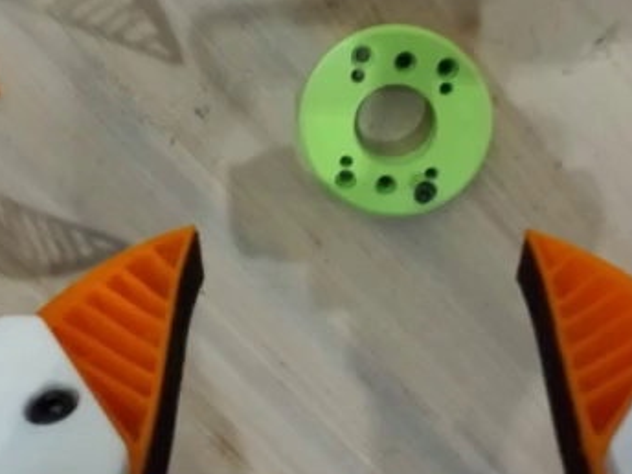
the green disc near 392,182 depth (from camera) - 324 mm
width across the green disc near 392,182 - 87 mm
